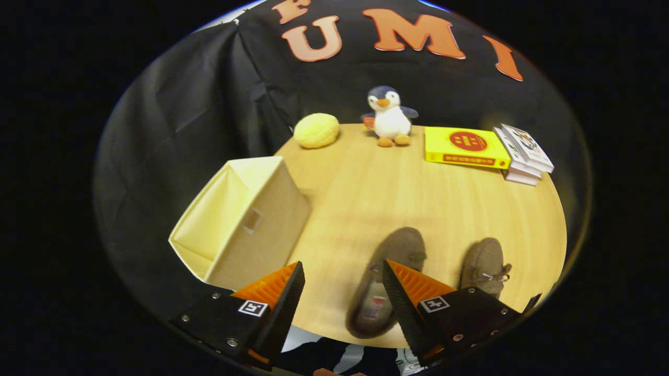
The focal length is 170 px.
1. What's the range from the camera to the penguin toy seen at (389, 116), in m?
0.481 m
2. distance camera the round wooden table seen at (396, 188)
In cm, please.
40.8 cm
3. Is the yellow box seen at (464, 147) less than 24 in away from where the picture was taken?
yep
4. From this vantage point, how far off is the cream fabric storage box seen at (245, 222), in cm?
22.6 cm
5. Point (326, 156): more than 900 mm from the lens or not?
nope
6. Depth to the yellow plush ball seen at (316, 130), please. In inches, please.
21.6 in
